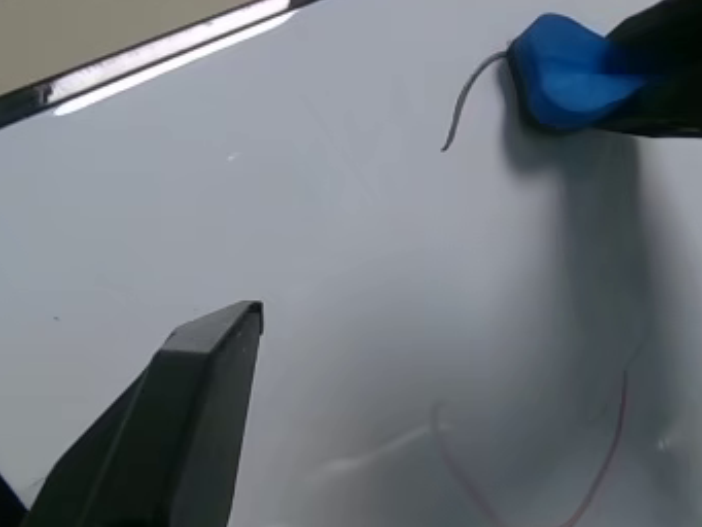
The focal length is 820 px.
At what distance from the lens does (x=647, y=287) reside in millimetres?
233

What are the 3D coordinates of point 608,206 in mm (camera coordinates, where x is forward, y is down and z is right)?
(225, -16, 72)

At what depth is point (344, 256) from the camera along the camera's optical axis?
6.58 inches

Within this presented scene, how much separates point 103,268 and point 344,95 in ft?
0.206

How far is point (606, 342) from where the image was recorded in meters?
0.217

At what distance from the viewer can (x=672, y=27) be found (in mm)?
217

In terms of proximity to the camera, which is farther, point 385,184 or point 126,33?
point 126,33

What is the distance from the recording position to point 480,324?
0.620ft

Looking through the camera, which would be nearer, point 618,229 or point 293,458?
point 293,458

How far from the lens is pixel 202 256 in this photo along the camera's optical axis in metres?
0.148

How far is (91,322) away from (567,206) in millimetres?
129

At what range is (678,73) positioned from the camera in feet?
0.721

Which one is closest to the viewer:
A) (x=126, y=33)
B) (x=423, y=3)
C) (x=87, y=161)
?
(x=87, y=161)

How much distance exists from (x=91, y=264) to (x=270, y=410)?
0.137 ft

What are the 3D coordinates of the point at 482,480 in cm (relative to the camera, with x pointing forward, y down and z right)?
(18.3, 5.0, 3.0)

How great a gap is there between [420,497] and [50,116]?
0.103m

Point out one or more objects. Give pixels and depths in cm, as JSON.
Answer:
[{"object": "eraser", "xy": [569, 71], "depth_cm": 21.0}]

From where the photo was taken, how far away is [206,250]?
0.149 metres
